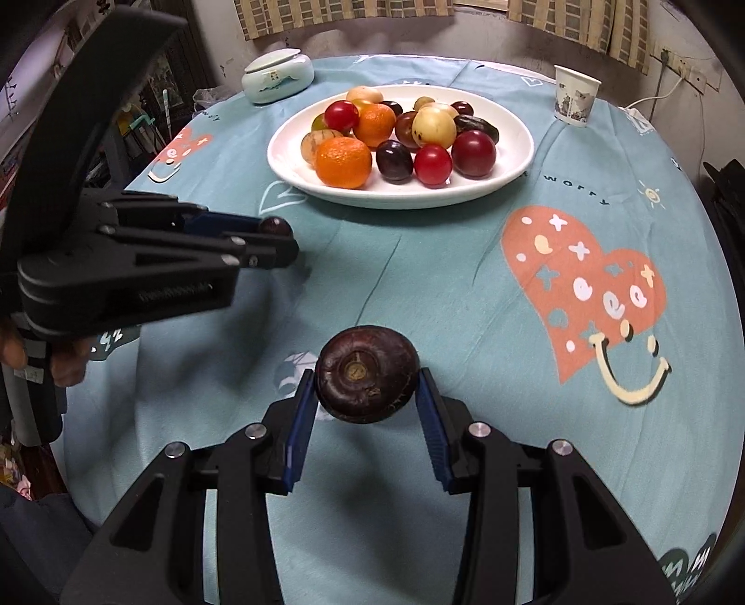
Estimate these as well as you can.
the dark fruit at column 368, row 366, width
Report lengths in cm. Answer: 4.1 centimeters, roughly.
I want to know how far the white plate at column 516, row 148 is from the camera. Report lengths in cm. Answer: Estimated at 20.9 centimeters.
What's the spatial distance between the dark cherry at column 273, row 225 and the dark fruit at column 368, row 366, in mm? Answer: Around 105 millimeters, point to point.
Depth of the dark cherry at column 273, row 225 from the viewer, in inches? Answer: 6.3 inches from the camera.
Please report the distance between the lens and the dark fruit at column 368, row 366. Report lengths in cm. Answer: That's 10.9 centimeters.
